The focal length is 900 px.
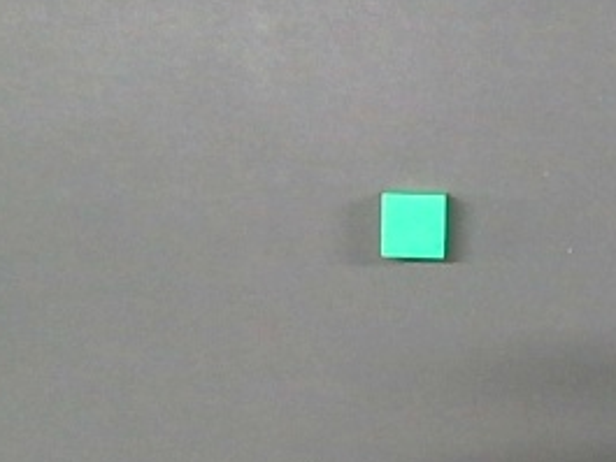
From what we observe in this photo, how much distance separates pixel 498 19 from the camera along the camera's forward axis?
1.674 ft

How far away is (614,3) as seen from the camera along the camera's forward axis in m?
0.498

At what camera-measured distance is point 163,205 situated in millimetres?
554

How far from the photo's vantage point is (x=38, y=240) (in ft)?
1.867

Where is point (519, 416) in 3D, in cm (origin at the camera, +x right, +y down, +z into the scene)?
(12.8, 11.3, 52.9)

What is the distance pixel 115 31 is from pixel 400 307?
22.8 centimetres

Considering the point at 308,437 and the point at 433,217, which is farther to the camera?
the point at 308,437

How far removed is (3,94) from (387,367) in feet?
0.900

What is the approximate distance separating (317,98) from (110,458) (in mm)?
255

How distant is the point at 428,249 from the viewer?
0.497 metres

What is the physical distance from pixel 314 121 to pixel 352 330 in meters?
0.125

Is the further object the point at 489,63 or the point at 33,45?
the point at 33,45

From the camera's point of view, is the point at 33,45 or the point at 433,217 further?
the point at 33,45

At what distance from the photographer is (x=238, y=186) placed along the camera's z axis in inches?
21.48

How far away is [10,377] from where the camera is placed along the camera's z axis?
58.1 cm

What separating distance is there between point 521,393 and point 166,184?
24.5 cm

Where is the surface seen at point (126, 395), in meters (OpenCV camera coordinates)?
(-0.109, 0.102, 0.569)

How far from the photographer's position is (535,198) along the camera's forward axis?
20.31 inches

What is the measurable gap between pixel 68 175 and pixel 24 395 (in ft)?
0.456

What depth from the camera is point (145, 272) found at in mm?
560

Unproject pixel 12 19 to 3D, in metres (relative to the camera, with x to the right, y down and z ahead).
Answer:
(-0.165, -0.119, 0.559)
